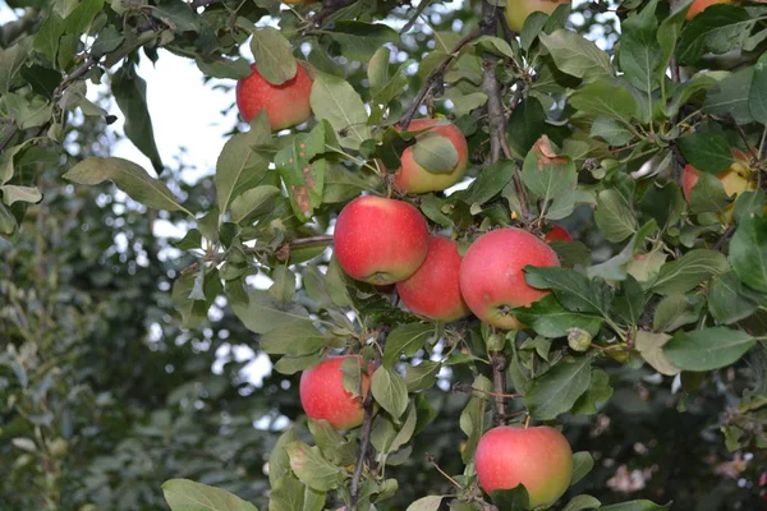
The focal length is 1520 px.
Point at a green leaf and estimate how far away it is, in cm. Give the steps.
Position in the image: (125, 182)
Endpoints: (77, 164), (192, 215)
Size in the image = √((192 - 77)² + (215 - 164)²) = 126 px
Actual size ≈ 9.3 cm
Distance = focal length · actual size / size in the image = 1520 · 9.3 / 126 = 112.2 cm
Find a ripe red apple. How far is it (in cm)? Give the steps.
Position in the image: (503, 274)
Endpoints: (480, 318), (526, 231)
Size in the image = √((526 - 480)² + (318 - 231)²) = 98 px
Actual size ≈ 6.6 cm
Distance = focal length · actual size / size in the image = 1520 · 6.6 / 98 = 102.4 cm
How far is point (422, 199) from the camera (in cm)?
110.0
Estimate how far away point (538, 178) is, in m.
1.044
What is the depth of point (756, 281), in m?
0.883
